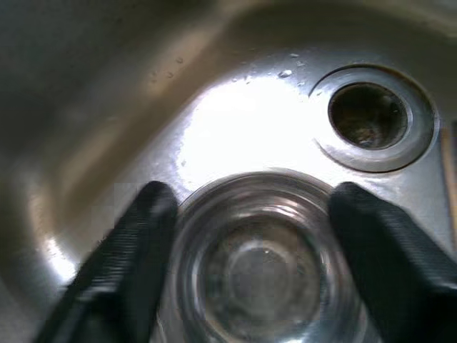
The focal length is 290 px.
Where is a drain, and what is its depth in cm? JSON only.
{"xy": [368, 114], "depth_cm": 24.0}
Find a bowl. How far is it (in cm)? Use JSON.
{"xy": [260, 264], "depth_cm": 17.4}
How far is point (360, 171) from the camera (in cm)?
21.9
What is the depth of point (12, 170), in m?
0.215
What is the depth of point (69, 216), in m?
0.224
